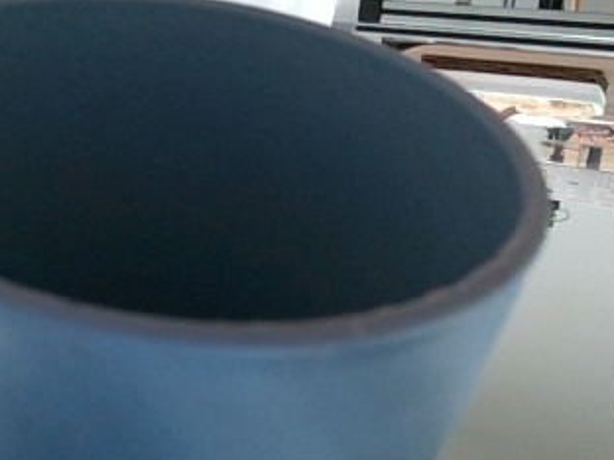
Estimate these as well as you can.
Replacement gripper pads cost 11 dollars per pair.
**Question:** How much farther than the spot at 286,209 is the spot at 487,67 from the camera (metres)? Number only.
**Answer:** 1.197

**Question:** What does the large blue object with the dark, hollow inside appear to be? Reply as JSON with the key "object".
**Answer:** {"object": "cup"}

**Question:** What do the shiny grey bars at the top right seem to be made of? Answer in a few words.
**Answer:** Metal, by the look of it

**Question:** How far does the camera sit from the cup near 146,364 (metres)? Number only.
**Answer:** 0.059

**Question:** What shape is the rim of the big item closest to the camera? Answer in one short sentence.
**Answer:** The rim is round, and looks like an oval from this angle.

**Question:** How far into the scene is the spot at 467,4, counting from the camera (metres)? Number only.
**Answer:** 1.189

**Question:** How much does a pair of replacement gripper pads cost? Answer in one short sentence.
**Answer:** A pair of replacement gripper pads costs 11 dollars.

